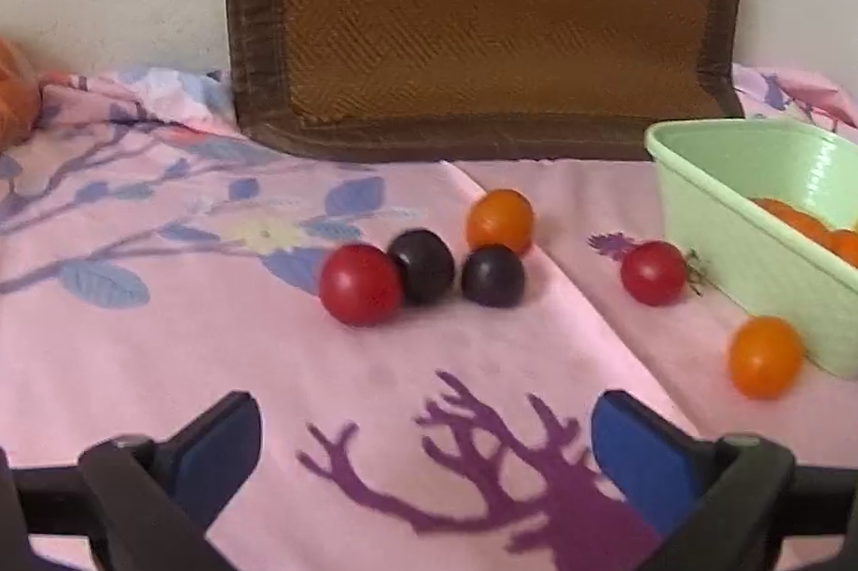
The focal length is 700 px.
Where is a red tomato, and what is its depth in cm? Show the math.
Location: (359, 284)
Edge pixels: (359, 243), (359, 327)
Apparent size = 327 − 243 = 84 px
Actual size ≈ 3.0 cm
Distance from the camera = focal length × actual size / apparent size = 700 × 3.0 / 84 = 25.0 cm
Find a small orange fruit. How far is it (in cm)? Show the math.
Location: (501, 222)
Edge pixels: (466, 215), (534, 226)
Apparent size = √((534 − 466)² + (226 − 215)²) = 69 px
Actual size ≈ 3.0 cm
Distance from the camera = focal length × actual size / apparent size = 700 × 3.0 / 69 = 30.4 cm
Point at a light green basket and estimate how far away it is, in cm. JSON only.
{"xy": [783, 290], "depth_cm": 26.3}
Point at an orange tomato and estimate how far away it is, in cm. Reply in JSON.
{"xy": [765, 355], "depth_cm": 23.1}
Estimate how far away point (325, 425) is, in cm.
20.7
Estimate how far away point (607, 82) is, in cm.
49.7
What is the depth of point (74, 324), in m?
0.226
